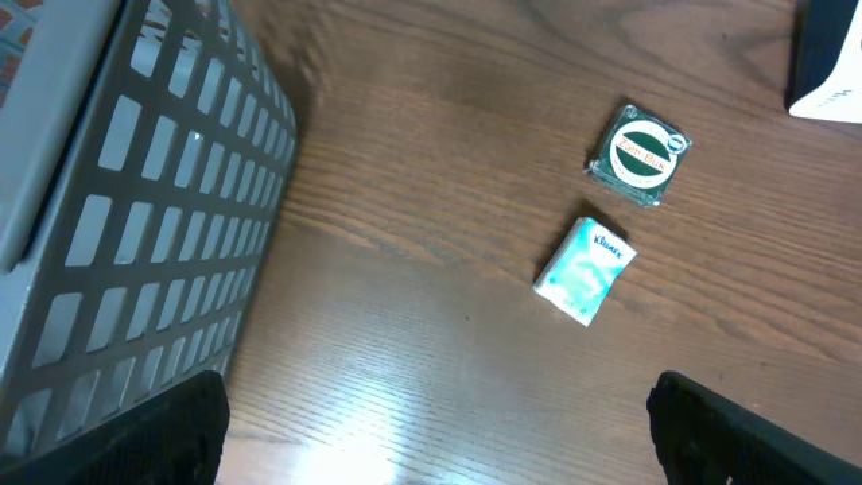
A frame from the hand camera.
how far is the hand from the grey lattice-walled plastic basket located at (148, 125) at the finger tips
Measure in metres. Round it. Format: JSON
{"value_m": 0.16}

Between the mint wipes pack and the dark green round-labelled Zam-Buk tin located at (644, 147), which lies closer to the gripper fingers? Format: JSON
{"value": "mint wipes pack"}

